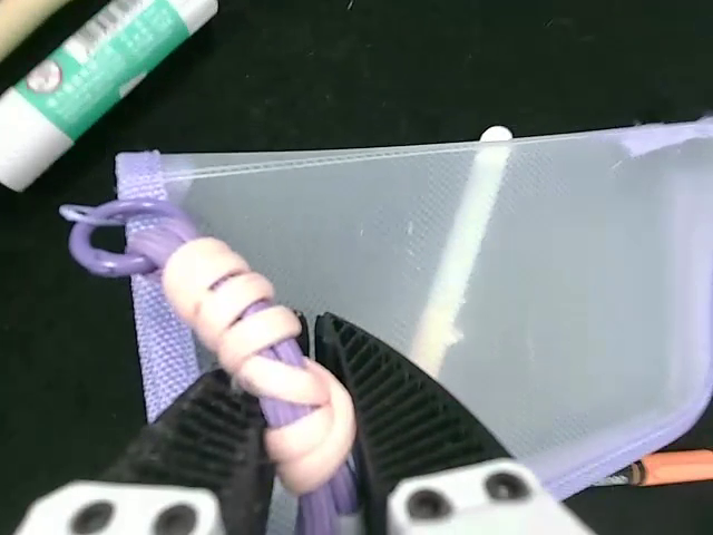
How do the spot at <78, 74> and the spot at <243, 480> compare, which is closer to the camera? The spot at <243, 480>.
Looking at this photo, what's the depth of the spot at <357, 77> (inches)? 7.1 in.
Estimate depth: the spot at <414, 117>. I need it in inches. 7.3 in.
